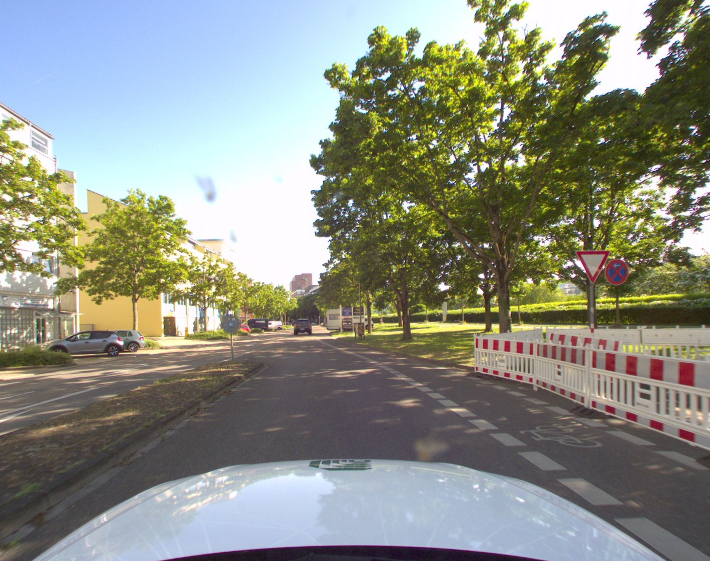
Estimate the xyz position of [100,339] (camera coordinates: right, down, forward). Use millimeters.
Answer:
(-14277, 3242, 20091)

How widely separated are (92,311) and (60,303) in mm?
16888

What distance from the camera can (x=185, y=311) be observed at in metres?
52.2

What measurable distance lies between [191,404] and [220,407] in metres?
0.52

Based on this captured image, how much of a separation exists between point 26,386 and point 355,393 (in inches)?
399

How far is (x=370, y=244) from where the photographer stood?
19.2 meters

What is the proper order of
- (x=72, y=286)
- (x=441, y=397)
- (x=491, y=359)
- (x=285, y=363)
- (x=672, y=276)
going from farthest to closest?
(x=672, y=276) > (x=72, y=286) > (x=285, y=363) > (x=491, y=359) > (x=441, y=397)

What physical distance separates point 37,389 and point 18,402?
2098mm

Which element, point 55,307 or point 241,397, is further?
point 55,307

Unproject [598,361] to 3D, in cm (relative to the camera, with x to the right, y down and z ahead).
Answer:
(364, 121, 578)

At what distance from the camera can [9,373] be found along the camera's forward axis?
13.7 metres

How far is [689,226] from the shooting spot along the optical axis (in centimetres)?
1527

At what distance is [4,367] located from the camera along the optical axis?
14.6m

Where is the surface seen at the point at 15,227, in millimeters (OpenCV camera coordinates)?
(-13591, -2099, 14577)

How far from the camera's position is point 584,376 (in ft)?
20.0

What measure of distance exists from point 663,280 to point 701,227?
40.8 metres

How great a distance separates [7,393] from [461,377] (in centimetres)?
1181

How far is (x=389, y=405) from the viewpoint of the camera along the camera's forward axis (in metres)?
6.49

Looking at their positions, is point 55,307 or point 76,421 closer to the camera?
point 76,421

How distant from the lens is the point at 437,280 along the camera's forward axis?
31349 mm

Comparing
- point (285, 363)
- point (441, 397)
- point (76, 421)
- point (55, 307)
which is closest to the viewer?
point (76, 421)

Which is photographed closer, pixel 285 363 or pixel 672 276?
pixel 285 363

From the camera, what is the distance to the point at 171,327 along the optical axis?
48079 mm
